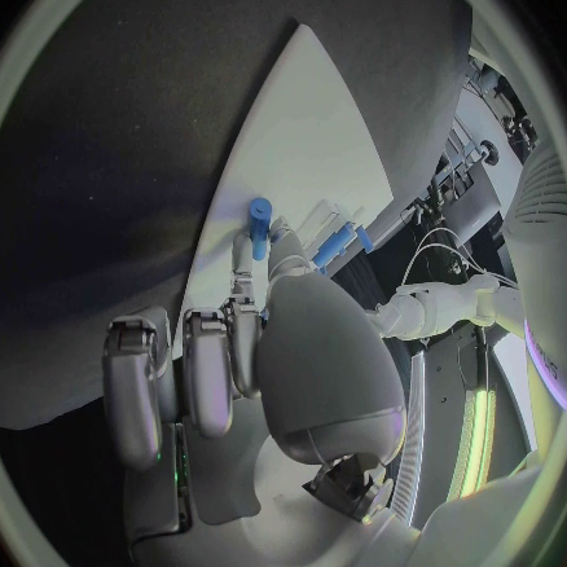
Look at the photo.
how much farther is the surface at (317, 197) compared to the surface at (165, 214)
Roughly is fine.
Answer:
3 in
Depth of the surface at (251, 143) from the viewer? Roughly is fine.
Answer:
3 in
What's the range from the camera to the surface at (193, 200)? Roughly is fine.
Answer:
3 in
